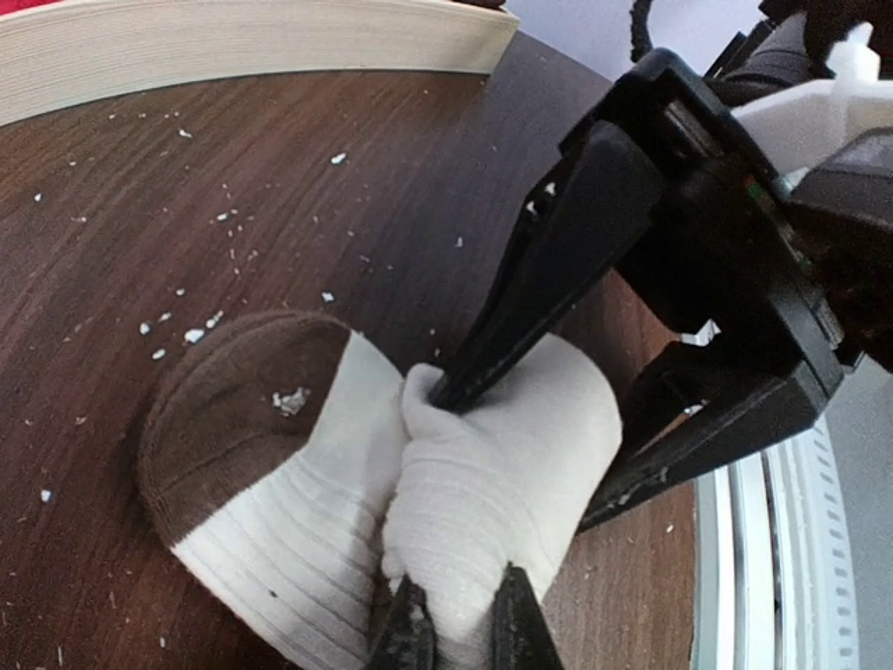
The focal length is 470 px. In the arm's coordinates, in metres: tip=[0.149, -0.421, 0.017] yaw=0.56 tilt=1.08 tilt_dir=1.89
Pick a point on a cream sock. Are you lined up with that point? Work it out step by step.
Cream sock: pixel (489, 461)
Spot straight below the gripper: (463, 588)
Error right in the image ≈ -0.001 m
Error up in the image ≈ 0.025 m
Image right, in the arm's axes = (cos(yaw), sin(yaw)) = (cos(0.56), sin(0.56)) = (0.847, 0.531)
Image up, in the arm's axes = (-sin(yaw), cos(yaw)) = (-0.531, 0.847)
Move = error right × image right + error up × image up = -0.001 × (0.847, 0.531) + 0.025 × (-0.531, 0.847) = (-0.014, 0.021) m
New position = tip + move = (0.149, -0.421) + (-0.014, 0.021) = (0.135, -0.400) m
Distance to move = √((-0.014)² + 0.021²) = 0.025 m
Lined up (within 0.02 m)? 0.025 ≥ 0.02, so no
